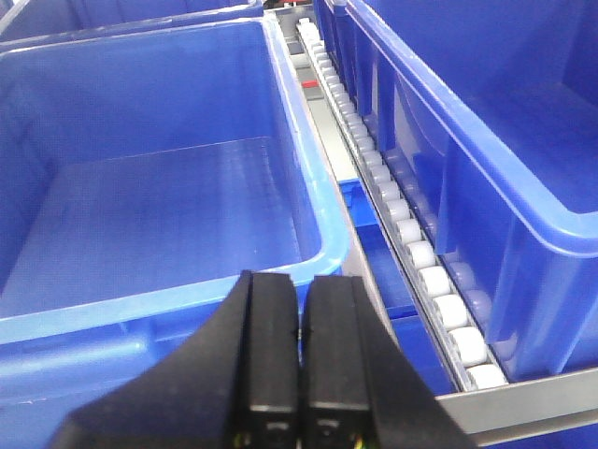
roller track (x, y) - [411, 252]
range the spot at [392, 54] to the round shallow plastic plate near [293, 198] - Not found
